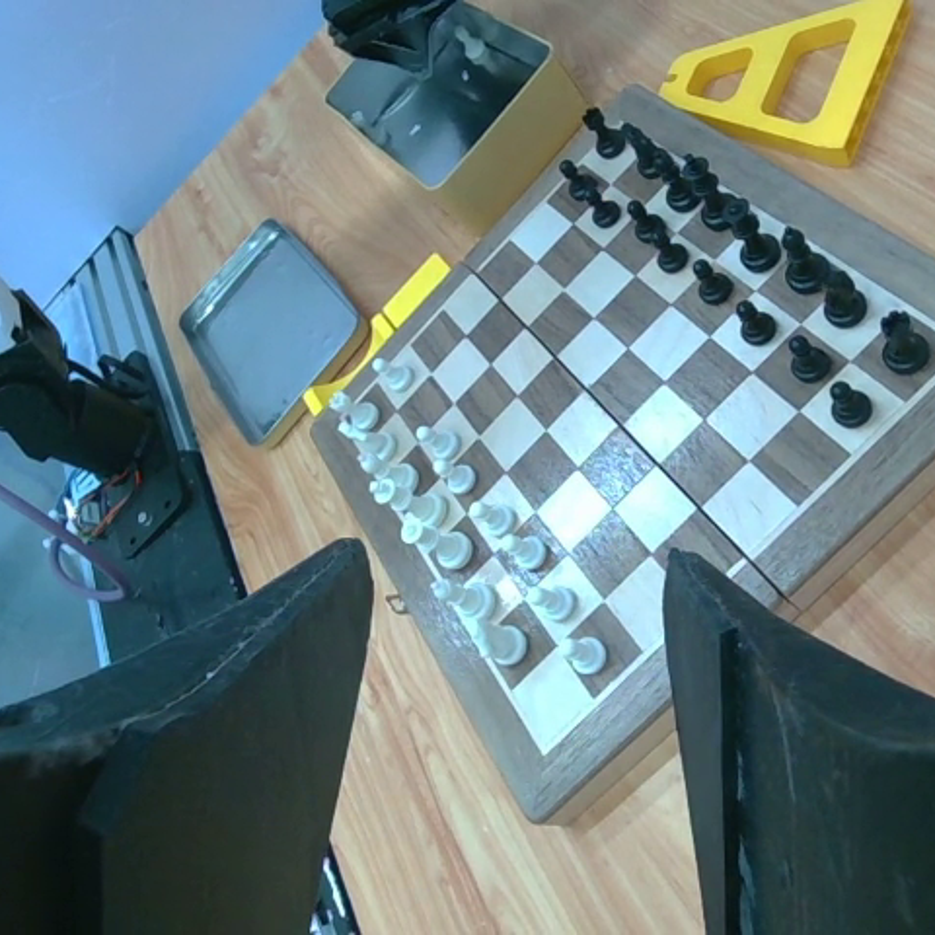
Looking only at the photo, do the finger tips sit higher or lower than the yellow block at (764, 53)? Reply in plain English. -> In the photo, the finger tips appear lower than the yellow block at (764, 53).
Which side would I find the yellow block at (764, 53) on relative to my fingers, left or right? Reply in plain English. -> Aligning the TCP with the yellow block at (764, 53) requires a shift to the right.
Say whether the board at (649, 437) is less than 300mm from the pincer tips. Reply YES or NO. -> YES
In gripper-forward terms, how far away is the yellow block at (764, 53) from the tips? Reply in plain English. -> For the fingertips to be even with the yellow block at (764, 53), the arm must advance 381mm.
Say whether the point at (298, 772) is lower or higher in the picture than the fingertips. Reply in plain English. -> The point at (298, 772) is lower in the picture.
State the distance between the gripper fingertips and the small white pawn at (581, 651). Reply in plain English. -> The gap between the jaw tips and the small white pawn at (581, 651) is about 221mm.
